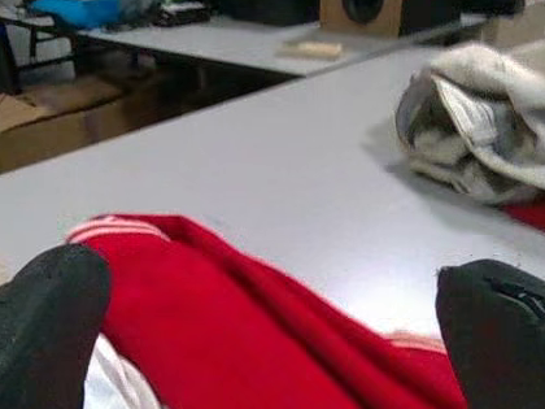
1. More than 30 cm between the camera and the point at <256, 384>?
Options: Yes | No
No
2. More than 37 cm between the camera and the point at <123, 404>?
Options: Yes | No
No
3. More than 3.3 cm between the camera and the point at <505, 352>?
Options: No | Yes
Yes
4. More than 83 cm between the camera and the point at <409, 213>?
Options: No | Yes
No
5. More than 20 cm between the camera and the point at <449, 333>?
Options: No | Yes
No
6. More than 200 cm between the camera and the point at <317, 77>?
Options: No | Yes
No
